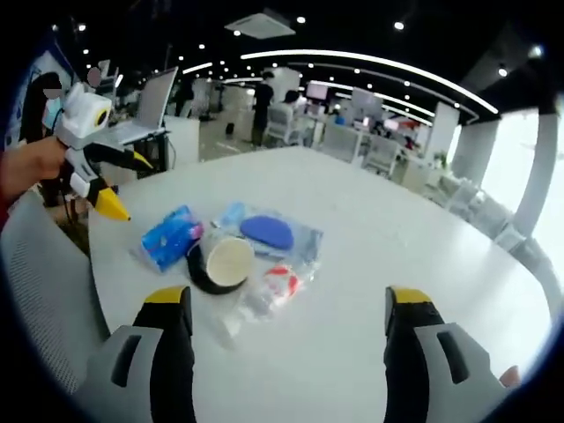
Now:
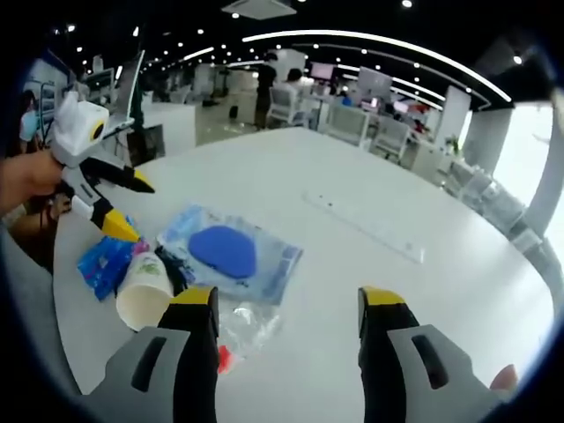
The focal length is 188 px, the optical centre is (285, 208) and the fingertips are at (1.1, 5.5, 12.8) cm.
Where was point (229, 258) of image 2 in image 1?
[274, 235]
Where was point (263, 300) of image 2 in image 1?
[302, 259]
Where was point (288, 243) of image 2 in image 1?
[312, 227]
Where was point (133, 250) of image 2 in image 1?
[193, 231]
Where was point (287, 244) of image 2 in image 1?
[312, 228]
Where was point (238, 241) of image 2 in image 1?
[277, 225]
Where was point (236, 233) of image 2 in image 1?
[275, 220]
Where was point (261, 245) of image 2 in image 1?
[294, 228]
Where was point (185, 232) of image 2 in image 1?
[236, 219]
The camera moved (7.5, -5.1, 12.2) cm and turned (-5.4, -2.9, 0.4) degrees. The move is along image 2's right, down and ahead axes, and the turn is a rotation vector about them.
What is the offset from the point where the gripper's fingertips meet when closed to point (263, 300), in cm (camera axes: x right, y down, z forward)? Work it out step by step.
Same point in image 1: (302, 259)
Lens distortion: too large to triangulate
Depth ≈ 19.6 cm
Right of the camera ≈ -2.6 cm
Down from the camera ≈ 10.6 cm
Offset = (right, down, depth) - fingertips = (-2.6, 10.6, 19.6) - (1.1, 5.5, 12.8) = (-3.7, 5.1, 6.8) cm
Between the fingers? no
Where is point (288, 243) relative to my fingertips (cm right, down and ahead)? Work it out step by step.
Same point in image 1: (312, 227)
Lens distortion: small
With the camera's turn undone = (312, 227) rotated by (5.4, 2.9, -0.4) degrees = (322, 209)
Shift in x = 322 - 288 = 34 px
Pixels from centre = 322 - 285 = 37 px
Depth = (focal length × move right - pixels from centre × move ahead) / shift = (188 × 7.5 - 37 × 12.2) / 34 = (1410 - 451.4) / 34 = 958.6 / 34 = 28.2 cm
Right of the camera ≈ 0.4 cm
Down from the camera ≈ 5.4 cm
Offset = (right, down, depth) - fingertips = (0.4, 5.4, 28.2) - (1.1, 5.5, 12.8) = (-0.7, -0.1, 15.4) cm
Between the fingers? no
